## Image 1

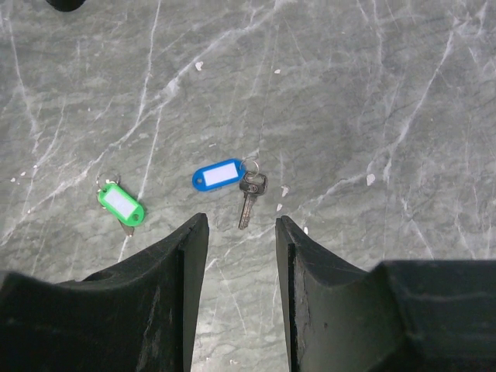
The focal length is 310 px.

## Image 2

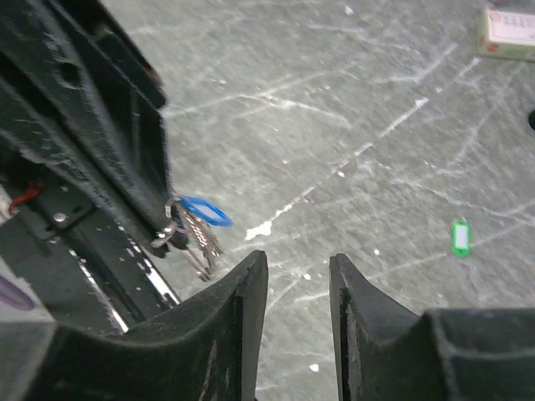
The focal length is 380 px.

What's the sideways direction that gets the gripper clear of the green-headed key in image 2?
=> Left
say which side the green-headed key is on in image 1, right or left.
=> Left
